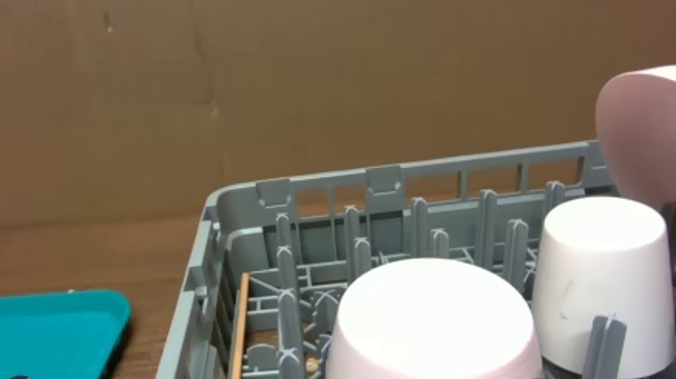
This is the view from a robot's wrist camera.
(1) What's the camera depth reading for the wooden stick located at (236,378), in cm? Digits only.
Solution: 32.7
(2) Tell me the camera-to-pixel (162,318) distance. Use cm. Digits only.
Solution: 42.9
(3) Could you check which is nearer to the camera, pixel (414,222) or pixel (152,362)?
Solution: pixel (152,362)
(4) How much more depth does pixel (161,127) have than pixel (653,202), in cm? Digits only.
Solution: 27.5
